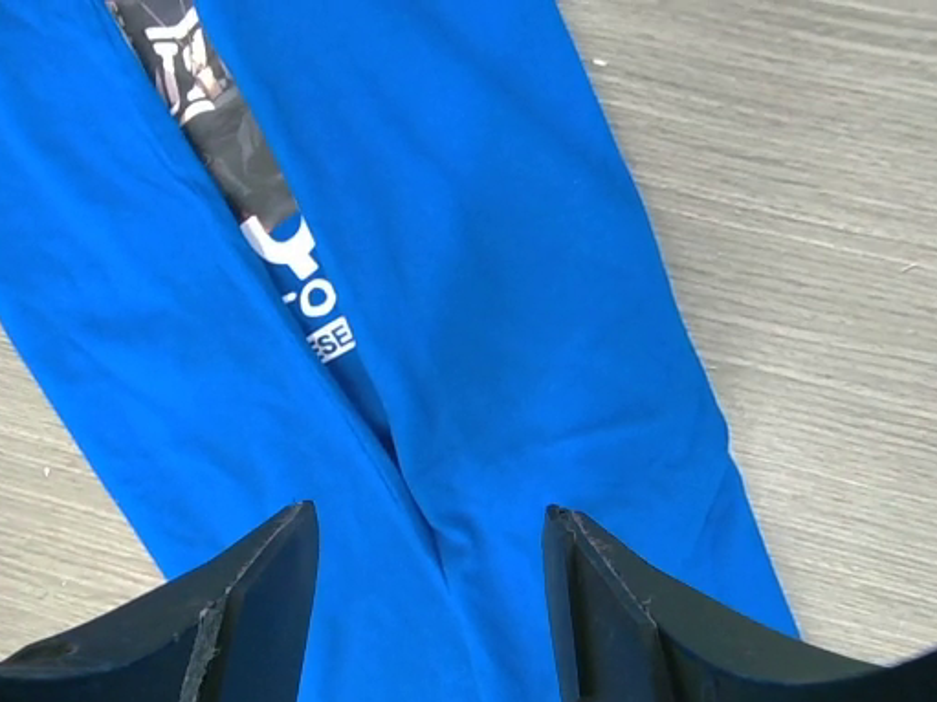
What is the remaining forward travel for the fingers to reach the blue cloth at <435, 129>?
Estimated 6.3 inches.
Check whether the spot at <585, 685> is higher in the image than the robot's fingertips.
No.
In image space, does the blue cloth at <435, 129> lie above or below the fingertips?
The blue cloth at <435, 129> appears above the fingertips in the picture.
